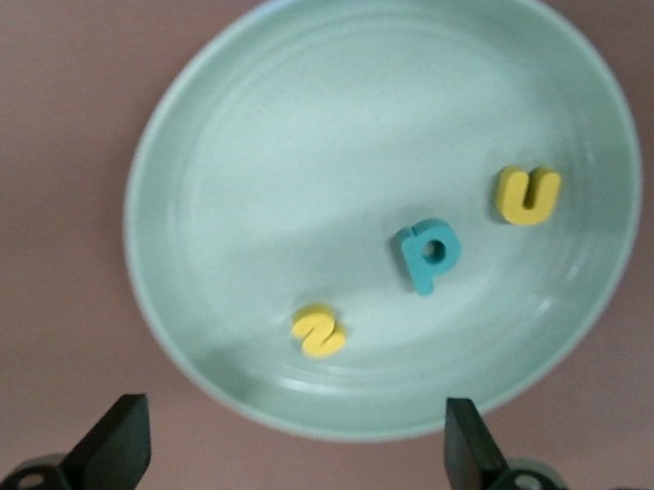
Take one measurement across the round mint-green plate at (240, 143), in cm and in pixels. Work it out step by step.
Real span ~ 19.6 cm
Opposite edges: (126, 203), (640, 203)
Span in pixels = 640 - 126 = 514 px
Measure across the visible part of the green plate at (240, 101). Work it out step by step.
Real span ~ 19.6 cm
Opposite edges: (126, 203), (640, 203)
Span in pixels = 640 - 126 = 514 px
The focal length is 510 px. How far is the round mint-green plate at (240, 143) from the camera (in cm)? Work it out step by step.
Distance = focal length * real span / span in pixels = 510 * 19.6 / 514 = 19.4 cm
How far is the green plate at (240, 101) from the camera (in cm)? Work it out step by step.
Distance = focal length * real span / span in pixels = 510 * 19.6 / 514 = 19.4 cm
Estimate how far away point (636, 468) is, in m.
0.31
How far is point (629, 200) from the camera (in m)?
0.20
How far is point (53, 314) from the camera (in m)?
0.22
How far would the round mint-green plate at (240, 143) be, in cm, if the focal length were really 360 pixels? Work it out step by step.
Distance = focal length * real span / span in pixels = 360 * 19.6 / 514 = 13.7 cm
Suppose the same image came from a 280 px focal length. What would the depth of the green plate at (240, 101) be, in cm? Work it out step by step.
Distance = focal length * real span / span in pixels = 280 * 19.6 / 514 = 10.7 cm
